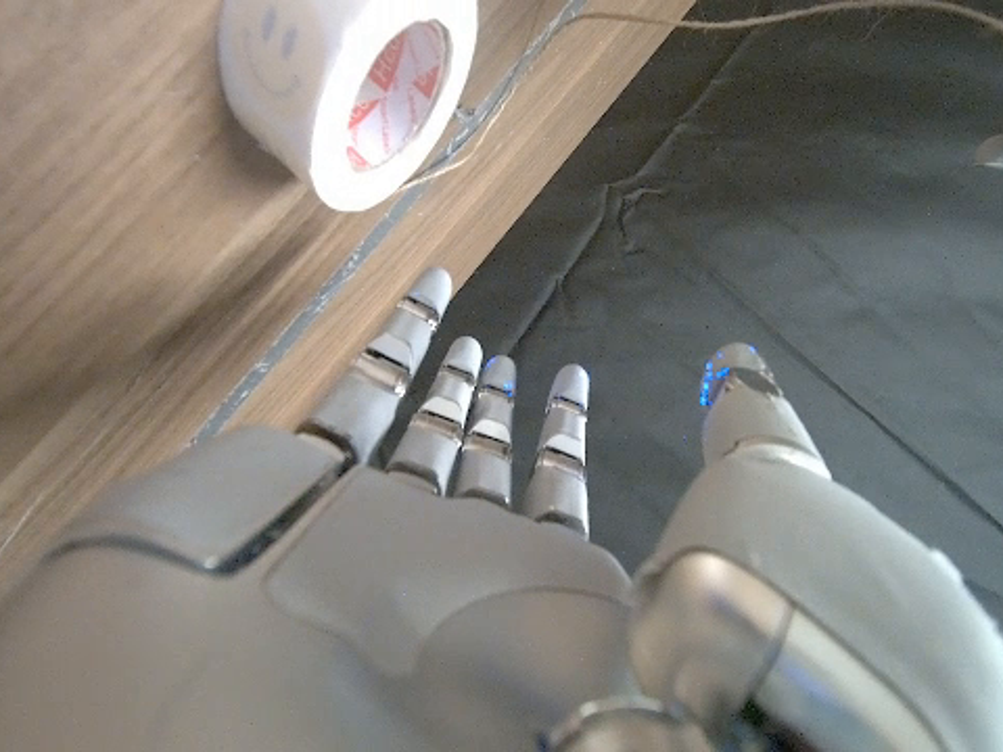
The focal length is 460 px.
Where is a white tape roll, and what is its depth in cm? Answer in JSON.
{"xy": [343, 69], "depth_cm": 10.5}
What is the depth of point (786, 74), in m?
0.585
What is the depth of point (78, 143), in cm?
9.6
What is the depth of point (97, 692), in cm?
4.4
